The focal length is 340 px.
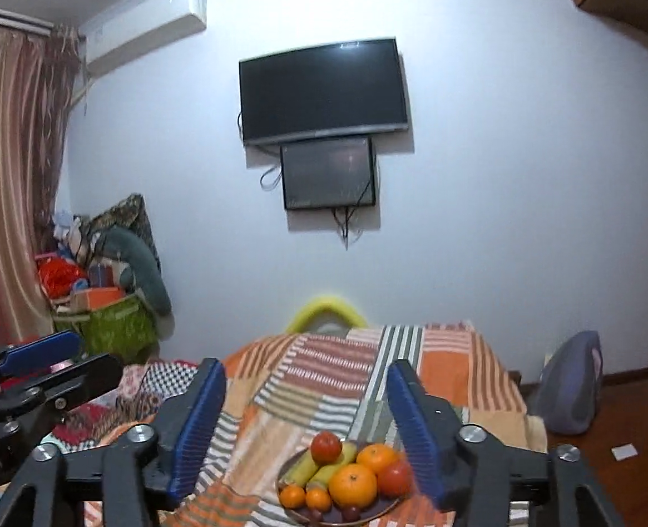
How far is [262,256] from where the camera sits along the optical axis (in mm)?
1601

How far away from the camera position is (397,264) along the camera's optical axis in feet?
4.869

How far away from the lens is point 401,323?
1526 mm

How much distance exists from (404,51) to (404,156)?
0.505m

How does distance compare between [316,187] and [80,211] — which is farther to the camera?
[80,211]

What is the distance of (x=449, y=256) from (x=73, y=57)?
2594 mm

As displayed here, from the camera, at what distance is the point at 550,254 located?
132.8 cm

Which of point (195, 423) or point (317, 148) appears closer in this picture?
point (195, 423)

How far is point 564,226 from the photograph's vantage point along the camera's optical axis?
1292 millimetres

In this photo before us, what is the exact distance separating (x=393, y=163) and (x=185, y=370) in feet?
3.772

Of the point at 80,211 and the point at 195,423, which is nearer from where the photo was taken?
the point at 195,423

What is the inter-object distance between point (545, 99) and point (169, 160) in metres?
1.874

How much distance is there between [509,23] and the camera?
1.164 m

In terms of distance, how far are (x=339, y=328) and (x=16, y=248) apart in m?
1.742

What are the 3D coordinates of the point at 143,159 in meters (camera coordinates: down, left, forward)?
(-0.583, 0.972, 1.637)

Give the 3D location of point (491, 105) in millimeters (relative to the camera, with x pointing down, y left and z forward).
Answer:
(-701, -742, 1275)

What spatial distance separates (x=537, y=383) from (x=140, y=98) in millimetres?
2596

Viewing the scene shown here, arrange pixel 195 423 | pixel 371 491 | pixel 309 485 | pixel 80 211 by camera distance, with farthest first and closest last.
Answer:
pixel 80 211 > pixel 309 485 > pixel 371 491 > pixel 195 423

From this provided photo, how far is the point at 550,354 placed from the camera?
4.568ft

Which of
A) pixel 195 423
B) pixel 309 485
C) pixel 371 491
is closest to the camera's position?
pixel 195 423

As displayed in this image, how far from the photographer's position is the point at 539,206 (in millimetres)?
1307

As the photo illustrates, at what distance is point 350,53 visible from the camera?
1287mm

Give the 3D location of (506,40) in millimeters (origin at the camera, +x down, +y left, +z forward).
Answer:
(-1049, -862, 1190)
